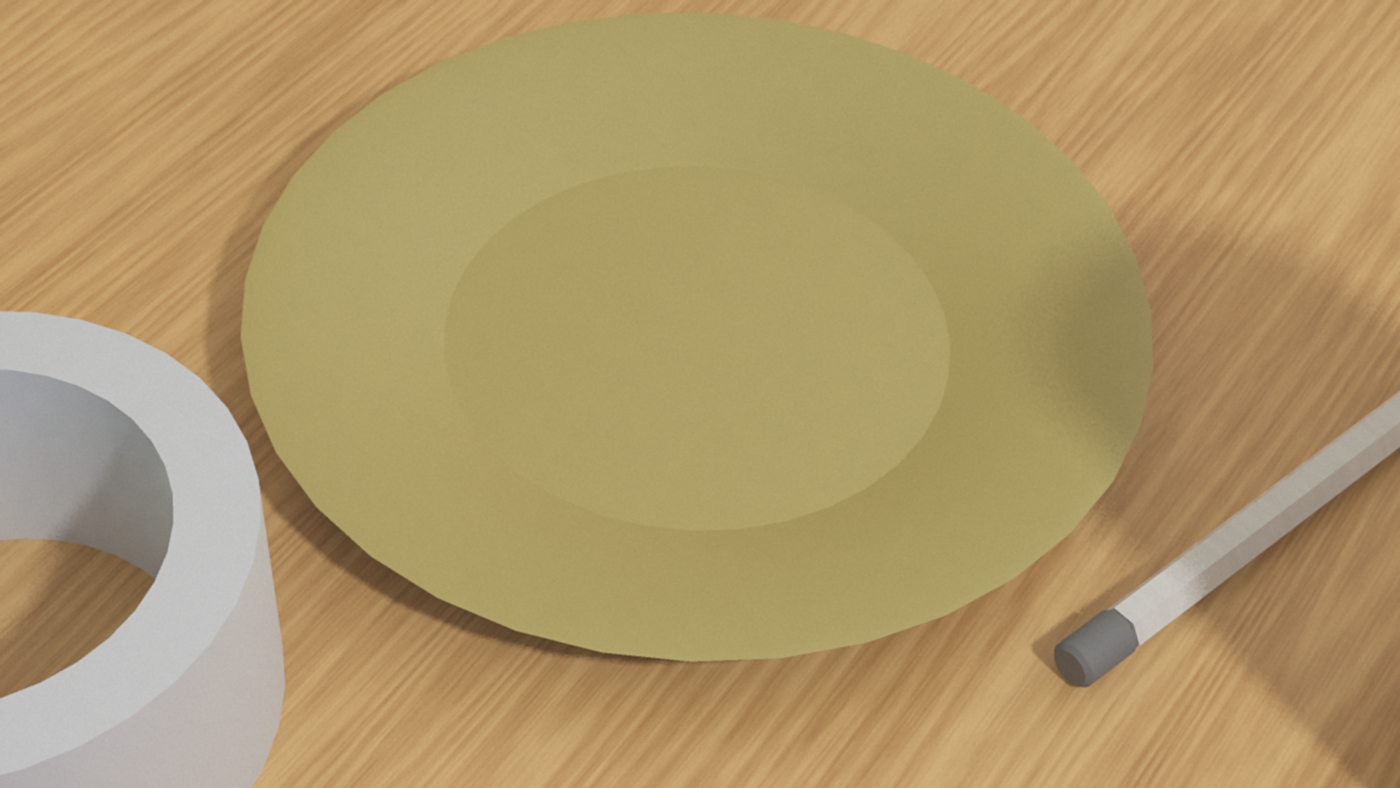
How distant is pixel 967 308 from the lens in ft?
1.73

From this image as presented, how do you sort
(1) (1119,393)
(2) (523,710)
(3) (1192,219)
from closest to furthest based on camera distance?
(2) (523,710) < (1) (1119,393) < (3) (1192,219)

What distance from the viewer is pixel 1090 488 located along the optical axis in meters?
0.48

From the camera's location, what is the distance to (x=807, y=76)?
0.57 metres

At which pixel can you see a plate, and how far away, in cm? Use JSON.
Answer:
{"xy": [697, 336], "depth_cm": 52.1}

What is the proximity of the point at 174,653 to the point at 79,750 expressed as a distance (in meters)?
0.02

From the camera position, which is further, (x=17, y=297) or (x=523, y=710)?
(x=17, y=297)

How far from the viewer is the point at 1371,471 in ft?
1.67

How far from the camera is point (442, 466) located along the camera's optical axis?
48.7cm

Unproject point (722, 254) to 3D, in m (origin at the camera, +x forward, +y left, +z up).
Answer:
(0.539, -0.005, 0.030)

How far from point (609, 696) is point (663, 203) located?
0.13m

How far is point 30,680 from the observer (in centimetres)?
46.0

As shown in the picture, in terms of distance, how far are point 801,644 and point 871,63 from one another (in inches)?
6.63

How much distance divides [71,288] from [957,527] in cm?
19.7

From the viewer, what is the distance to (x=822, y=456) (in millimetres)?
500

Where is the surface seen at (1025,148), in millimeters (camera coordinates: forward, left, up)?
(549, -72, 54)

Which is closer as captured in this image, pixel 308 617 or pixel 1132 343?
pixel 308 617

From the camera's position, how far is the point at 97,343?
1.488ft
